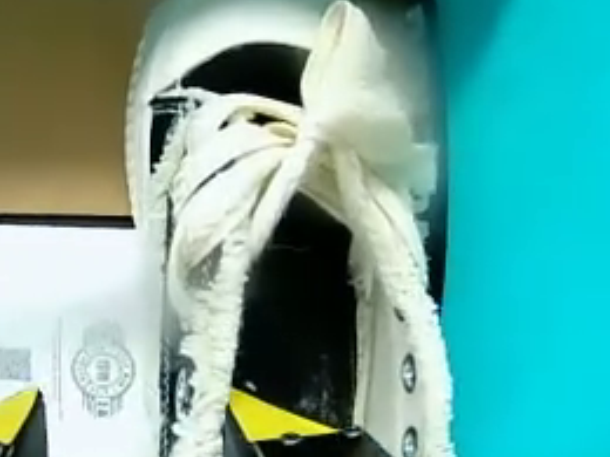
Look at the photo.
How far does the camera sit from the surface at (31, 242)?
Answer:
It's about 168 mm away.
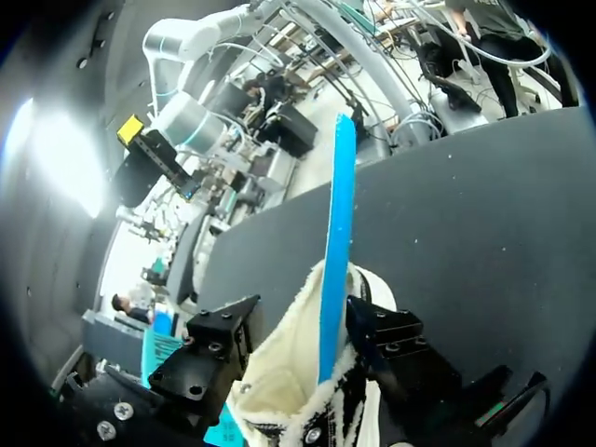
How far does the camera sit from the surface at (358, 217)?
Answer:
It's about 220 mm away.
